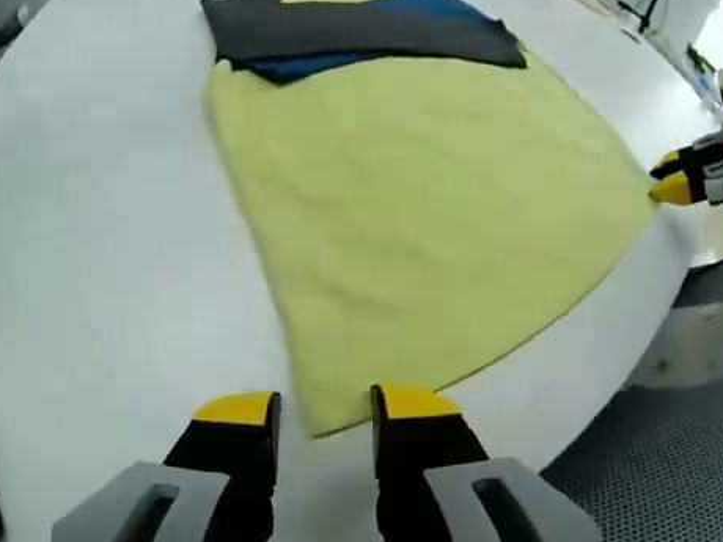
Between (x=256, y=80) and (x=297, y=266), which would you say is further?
(x=256, y=80)

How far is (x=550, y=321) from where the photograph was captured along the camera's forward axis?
0.157 meters

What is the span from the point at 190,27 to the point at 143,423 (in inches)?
13.06

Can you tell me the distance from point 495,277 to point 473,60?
0.220 metres

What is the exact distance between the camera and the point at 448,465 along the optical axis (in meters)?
0.070

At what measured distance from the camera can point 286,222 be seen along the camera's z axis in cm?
15.5

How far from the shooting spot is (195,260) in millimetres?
141

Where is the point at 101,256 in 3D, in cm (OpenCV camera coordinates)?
(-13.1, -0.4, 13.1)

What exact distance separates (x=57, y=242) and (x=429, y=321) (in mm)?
203

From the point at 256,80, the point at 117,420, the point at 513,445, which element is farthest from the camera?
the point at 256,80

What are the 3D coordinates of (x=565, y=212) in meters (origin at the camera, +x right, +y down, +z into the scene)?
(0.137, -0.035, 0.191)

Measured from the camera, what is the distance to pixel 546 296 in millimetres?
162

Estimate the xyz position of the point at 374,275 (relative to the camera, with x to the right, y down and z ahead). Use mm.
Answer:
(6, 2, 151)

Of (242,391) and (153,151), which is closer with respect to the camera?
(242,391)

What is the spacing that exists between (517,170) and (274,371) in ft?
0.619

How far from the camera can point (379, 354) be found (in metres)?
0.138

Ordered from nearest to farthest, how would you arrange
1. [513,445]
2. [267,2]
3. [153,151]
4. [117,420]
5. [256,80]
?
[117,420]
[513,445]
[153,151]
[256,80]
[267,2]

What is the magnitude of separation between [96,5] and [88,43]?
0.609 feet

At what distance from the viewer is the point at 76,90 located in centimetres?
17.6

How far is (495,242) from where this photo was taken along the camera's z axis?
170mm

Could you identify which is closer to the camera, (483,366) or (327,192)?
(483,366)

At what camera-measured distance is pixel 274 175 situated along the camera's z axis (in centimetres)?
16.5

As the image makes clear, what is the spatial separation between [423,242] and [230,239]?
3.68 inches
